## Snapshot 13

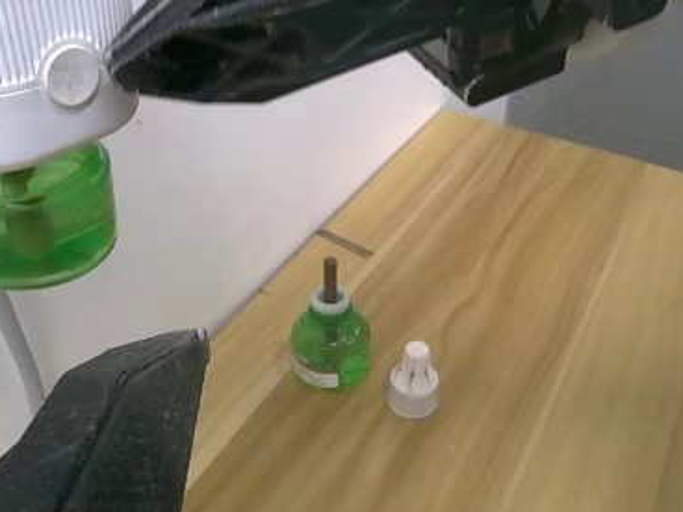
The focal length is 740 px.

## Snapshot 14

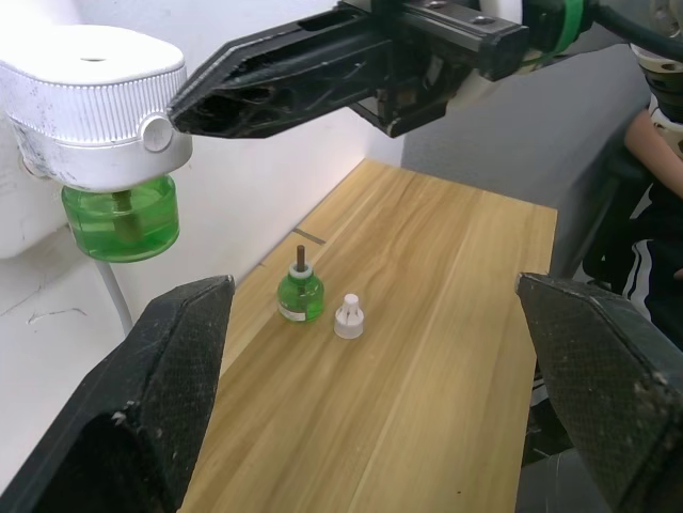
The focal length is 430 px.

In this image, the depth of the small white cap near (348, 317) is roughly 389mm.
